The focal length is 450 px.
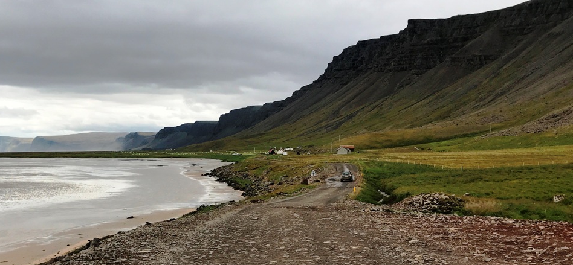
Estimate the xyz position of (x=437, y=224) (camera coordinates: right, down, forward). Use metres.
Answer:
(9.23, 5.65, 27.36)

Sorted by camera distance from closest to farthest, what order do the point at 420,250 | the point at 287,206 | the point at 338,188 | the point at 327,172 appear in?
the point at 420,250, the point at 287,206, the point at 338,188, the point at 327,172

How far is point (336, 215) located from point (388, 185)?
2237 cm

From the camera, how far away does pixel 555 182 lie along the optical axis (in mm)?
42680

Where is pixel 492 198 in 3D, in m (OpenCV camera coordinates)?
(17.08, 5.49, 37.18)

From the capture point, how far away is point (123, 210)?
169 feet

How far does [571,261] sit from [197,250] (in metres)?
16.1

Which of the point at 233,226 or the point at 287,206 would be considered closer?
the point at 233,226

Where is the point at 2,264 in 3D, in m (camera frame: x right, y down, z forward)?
(-16.43, 7.65, 26.47)

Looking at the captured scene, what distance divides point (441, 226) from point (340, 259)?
414 inches

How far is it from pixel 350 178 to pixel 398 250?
38.8m

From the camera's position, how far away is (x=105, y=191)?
247ft

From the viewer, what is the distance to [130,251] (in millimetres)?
21923

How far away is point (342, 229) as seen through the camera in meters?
26.8

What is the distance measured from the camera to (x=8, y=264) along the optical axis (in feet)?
86.1

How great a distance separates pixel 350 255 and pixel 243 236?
7820 mm

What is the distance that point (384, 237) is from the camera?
23.8 meters

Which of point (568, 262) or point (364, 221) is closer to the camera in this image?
point (568, 262)

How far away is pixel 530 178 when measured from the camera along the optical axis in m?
47.0

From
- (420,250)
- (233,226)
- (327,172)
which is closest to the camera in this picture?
(420,250)

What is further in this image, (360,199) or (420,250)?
(360,199)

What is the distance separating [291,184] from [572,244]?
47176 millimetres

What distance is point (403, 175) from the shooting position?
62942 millimetres
